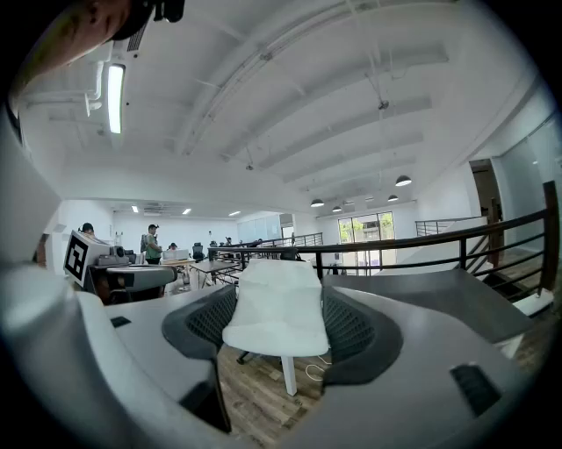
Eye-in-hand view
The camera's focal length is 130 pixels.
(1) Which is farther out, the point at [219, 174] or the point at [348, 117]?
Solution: the point at [219, 174]
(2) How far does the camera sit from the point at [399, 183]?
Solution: 3.25 meters
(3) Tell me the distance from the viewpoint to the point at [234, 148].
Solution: 3.42 meters
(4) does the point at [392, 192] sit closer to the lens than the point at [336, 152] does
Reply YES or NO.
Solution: NO
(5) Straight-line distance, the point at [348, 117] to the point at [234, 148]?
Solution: 3.18 meters
